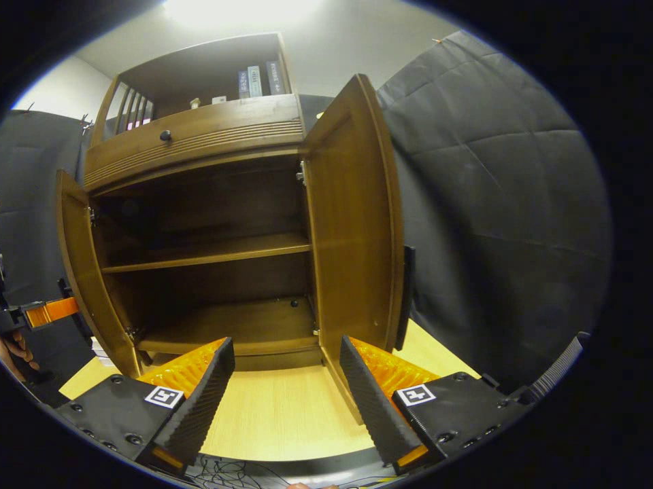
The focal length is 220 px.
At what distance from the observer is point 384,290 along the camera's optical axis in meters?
0.180

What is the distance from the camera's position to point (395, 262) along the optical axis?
0.534 ft

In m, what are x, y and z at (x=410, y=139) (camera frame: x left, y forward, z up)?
(-0.428, 0.890, 0.564)

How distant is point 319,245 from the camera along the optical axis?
398mm

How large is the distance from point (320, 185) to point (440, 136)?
732mm

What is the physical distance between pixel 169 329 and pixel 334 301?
583 mm

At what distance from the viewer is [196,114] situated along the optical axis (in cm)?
32.0

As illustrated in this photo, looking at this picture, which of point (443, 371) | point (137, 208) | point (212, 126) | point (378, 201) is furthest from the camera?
point (137, 208)

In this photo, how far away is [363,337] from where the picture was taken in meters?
0.234

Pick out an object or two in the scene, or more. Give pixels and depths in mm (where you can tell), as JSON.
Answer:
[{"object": "shelf", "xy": [211, 251]}, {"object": "round knob", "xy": [165, 135], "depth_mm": 296}, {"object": "wooden shoe cabinet", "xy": [203, 146], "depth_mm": 332}]

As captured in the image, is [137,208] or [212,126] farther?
[137,208]

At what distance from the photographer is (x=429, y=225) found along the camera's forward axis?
926 mm

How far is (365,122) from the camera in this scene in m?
0.152

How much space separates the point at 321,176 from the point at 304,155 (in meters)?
0.095

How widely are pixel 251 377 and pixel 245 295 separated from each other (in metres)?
0.369

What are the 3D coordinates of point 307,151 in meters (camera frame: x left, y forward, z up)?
(0.027, 0.347, 0.182)

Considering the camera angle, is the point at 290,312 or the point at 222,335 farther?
the point at 290,312

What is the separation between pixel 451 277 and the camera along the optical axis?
2.727ft
